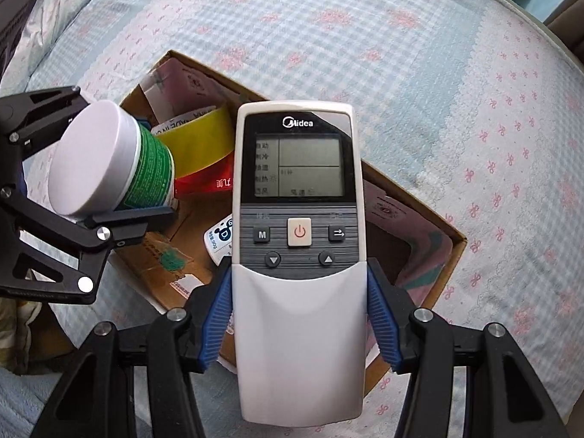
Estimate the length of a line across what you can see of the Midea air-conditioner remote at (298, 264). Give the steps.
Physical size ≈ 5.6 cm
Edges: (232, 264), (366, 264)
Apparent size = 366 - 232 = 134 px
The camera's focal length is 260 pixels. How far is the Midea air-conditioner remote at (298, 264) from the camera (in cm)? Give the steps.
Depth = focal length × physical size / apparent size = 260 × 5.6 / 134 = 10.9 cm
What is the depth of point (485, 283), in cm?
22.3
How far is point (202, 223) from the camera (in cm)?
25.9
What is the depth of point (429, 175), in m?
0.266
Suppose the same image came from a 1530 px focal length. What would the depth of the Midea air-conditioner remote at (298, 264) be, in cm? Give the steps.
Depth = focal length × physical size / apparent size = 1530 × 5.6 / 134 = 63.9 cm
